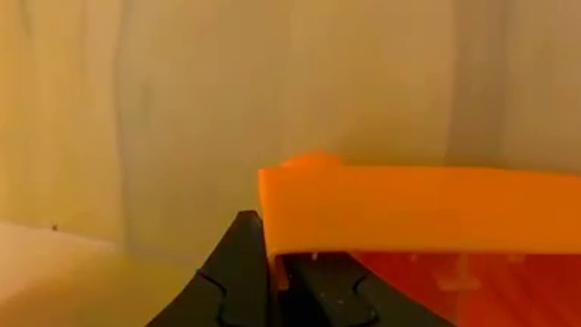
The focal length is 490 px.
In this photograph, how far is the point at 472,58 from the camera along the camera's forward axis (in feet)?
0.432

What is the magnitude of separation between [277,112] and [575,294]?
0.082 m

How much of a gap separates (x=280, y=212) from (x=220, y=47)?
7.2cm

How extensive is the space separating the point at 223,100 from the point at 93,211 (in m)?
0.063

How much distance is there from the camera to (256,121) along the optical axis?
0.481 ft

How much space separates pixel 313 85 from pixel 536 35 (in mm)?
56

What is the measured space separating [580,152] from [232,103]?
0.299ft

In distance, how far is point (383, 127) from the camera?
13.9 cm

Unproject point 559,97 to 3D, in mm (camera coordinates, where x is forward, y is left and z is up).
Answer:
(129, -65, 16)

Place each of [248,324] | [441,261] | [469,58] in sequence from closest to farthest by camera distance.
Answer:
[248,324] → [441,261] → [469,58]

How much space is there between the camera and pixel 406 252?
3.44 inches

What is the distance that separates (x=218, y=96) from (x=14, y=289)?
0.086m

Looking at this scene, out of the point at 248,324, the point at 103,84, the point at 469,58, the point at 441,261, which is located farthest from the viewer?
the point at 103,84

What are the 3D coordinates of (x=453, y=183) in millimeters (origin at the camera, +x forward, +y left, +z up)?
(107, -33, -4)

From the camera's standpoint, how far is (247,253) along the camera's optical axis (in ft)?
0.270

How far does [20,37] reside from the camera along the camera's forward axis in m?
0.159

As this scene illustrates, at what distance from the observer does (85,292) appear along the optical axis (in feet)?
0.480

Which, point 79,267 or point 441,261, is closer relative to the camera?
point 441,261

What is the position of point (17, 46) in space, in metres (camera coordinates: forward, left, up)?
(0.160, 0.096, 0.041)

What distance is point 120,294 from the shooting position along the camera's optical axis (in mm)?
147

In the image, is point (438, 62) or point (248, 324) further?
point (438, 62)

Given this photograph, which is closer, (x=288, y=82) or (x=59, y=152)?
(x=288, y=82)

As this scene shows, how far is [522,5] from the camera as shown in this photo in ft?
0.417
